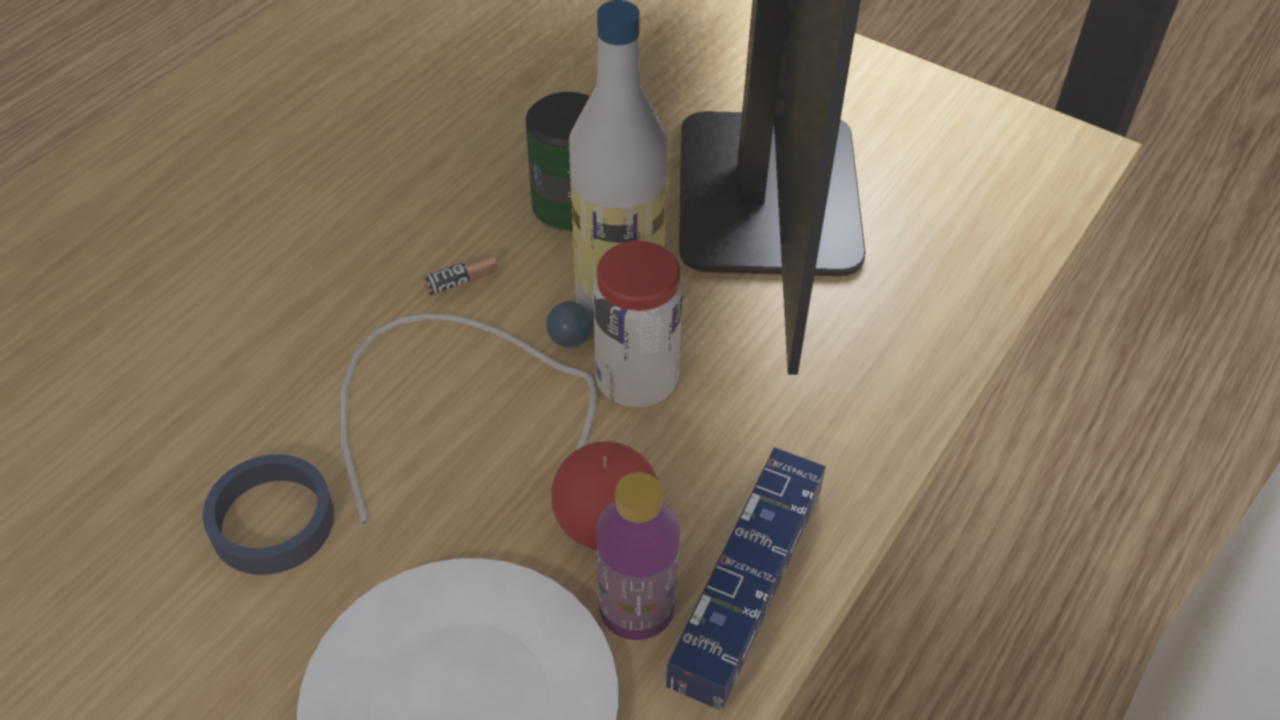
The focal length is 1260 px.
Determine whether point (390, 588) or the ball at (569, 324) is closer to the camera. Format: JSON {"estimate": "point (390, 588)"}
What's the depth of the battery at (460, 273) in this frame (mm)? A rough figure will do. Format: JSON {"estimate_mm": 1115}
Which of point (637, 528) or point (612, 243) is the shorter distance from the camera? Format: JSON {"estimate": "point (637, 528)"}
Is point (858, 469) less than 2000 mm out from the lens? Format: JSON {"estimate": true}
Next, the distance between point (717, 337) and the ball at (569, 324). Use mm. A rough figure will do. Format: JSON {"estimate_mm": 132}
